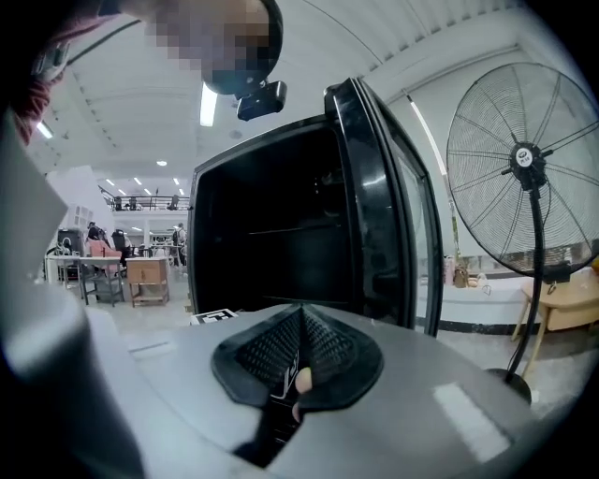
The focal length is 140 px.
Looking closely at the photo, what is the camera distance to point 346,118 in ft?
0.449

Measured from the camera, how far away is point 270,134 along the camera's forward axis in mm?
215

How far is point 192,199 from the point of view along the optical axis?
0.275 m

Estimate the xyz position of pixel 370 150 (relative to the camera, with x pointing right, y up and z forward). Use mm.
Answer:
(68, 87, 120)

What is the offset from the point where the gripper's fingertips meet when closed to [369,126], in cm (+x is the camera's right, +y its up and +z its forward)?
(7.7, 16.8, 1.0)

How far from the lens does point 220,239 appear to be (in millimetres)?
316

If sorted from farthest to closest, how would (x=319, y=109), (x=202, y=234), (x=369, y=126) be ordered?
(x=319, y=109)
(x=202, y=234)
(x=369, y=126)

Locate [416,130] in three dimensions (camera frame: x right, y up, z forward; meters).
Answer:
(1.236, 1.144, 1.038)

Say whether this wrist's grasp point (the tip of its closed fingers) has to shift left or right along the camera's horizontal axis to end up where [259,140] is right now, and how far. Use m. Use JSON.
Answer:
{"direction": "left", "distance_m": 0.071}

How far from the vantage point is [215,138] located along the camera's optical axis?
199.3 centimetres

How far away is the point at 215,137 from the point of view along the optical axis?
1.967 metres

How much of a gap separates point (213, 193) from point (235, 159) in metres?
0.113

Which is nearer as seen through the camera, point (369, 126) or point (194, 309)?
point (369, 126)

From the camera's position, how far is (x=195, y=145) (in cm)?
187.4

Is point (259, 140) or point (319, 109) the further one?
point (319, 109)

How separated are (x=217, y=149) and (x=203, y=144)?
29.7cm

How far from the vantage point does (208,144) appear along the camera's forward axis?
2.077 metres

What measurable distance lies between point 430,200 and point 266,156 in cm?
43.3

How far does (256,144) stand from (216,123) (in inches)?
99.23

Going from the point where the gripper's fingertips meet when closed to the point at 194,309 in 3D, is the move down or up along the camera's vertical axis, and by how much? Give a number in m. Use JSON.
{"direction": "down", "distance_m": 0.110}

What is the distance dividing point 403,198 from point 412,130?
186.1 centimetres

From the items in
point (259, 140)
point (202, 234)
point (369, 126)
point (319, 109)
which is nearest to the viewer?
point (369, 126)

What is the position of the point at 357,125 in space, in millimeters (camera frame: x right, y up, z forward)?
(61, 124, 128)

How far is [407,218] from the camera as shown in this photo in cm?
10.5

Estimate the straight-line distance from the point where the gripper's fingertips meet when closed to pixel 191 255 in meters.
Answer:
0.280

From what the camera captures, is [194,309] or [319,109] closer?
[194,309]

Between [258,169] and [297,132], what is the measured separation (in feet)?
0.372
